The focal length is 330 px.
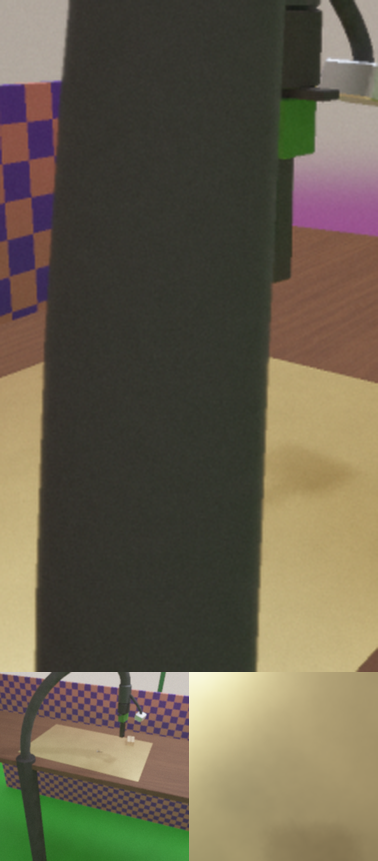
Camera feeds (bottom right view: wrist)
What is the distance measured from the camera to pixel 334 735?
0.225m

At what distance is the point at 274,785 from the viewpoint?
0.224m

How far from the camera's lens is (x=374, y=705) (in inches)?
8.88

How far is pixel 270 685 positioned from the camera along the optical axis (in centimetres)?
21.6

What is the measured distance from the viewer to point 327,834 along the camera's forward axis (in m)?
0.234

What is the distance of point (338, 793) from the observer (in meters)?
0.231
